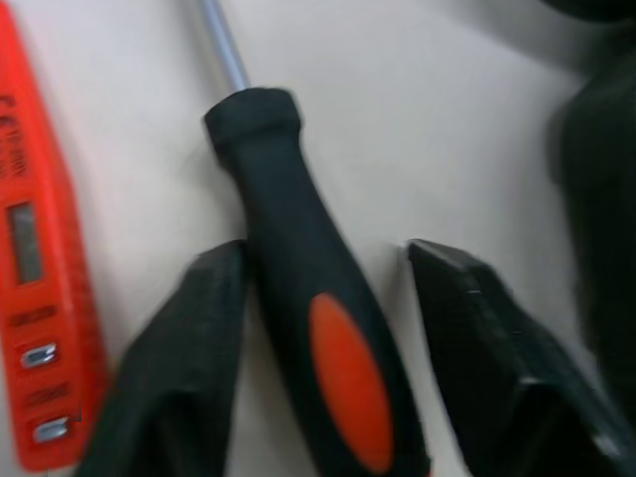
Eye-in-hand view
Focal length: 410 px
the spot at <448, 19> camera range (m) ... 0.119
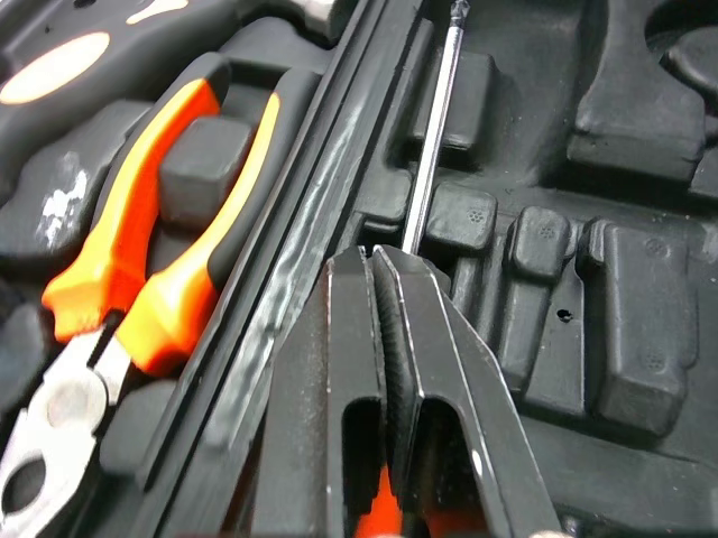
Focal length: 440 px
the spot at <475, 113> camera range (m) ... 0.136
